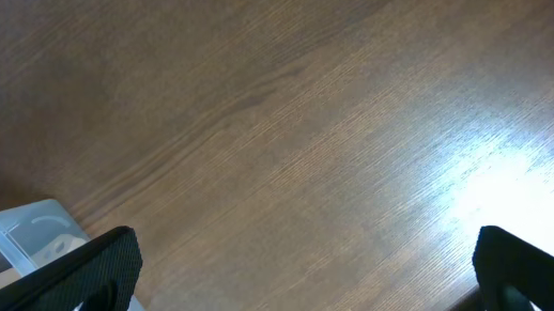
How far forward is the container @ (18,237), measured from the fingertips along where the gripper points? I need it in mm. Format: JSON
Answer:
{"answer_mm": 143}
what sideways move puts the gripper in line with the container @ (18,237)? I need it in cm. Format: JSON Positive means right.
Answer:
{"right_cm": -23}
